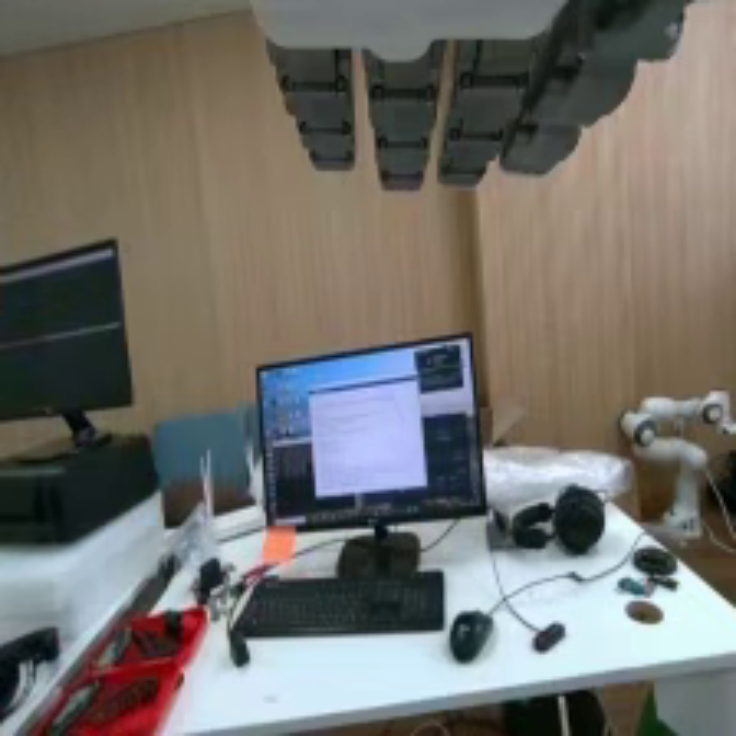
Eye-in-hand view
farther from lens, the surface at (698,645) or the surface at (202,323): the surface at (202,323)
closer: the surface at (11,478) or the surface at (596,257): the surface at (11,478)
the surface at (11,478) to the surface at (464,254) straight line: 2.35 m
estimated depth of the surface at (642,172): 2.65 m
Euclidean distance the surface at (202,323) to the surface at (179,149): 0.83 m
